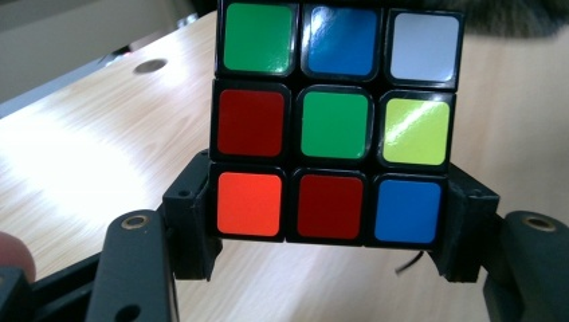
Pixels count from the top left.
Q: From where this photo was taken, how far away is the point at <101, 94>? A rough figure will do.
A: 38 cm
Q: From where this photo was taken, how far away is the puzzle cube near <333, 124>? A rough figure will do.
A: 8 cm
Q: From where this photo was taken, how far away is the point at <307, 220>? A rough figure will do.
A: 8 cm
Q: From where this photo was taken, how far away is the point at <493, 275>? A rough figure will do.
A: 7 cm
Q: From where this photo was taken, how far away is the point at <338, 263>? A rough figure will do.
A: 17 cm
